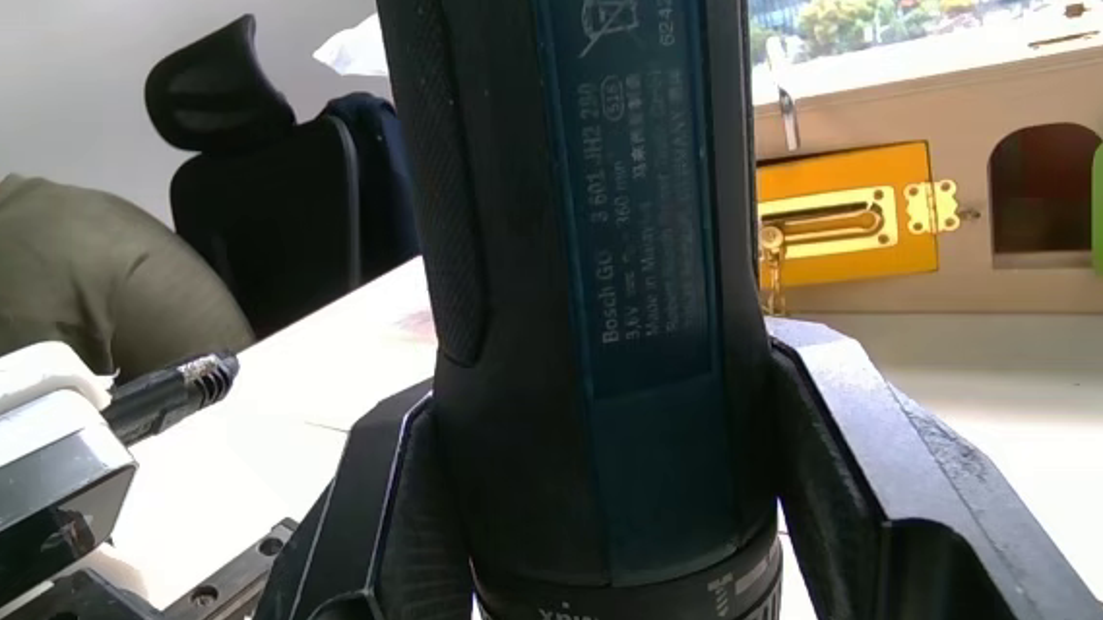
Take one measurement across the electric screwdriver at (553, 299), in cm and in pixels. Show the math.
Physical size ≈ 3.1 cm
Edge pixels: (433, 307), (755, 287)
Size in pixels = √((755 − 433)² + (307 − 287)²) = 323 px
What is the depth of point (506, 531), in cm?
7.9
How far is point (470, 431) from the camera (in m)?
0.077
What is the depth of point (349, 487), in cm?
7.2
